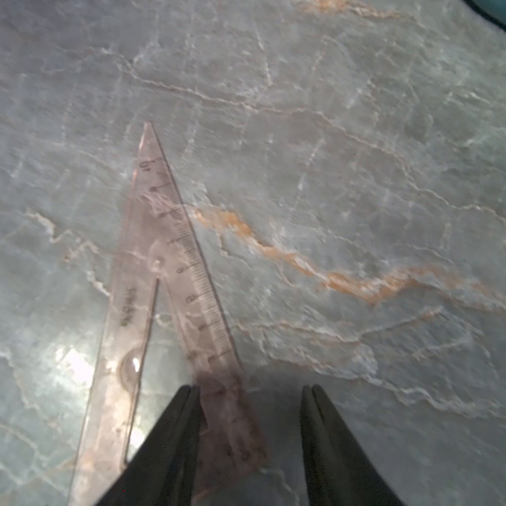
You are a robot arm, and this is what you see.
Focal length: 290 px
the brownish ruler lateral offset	left by 33 mm
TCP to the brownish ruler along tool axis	29 mm
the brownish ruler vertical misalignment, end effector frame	up by 37 mm
